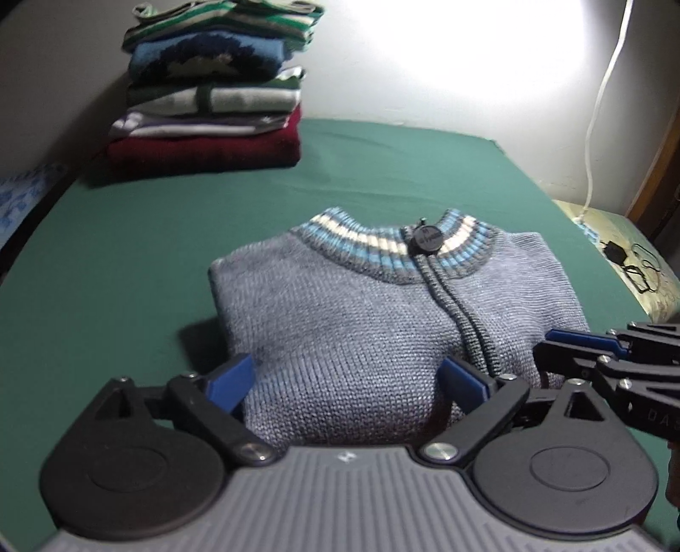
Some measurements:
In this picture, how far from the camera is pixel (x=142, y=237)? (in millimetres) 256 mm
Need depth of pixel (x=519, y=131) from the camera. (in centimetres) 64.6 cm
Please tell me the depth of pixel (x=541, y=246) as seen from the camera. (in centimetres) 23.4 cm
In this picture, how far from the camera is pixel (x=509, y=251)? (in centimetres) 22.8 cm
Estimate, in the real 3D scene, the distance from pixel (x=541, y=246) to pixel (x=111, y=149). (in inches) 18.9 in
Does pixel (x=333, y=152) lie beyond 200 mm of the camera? yes
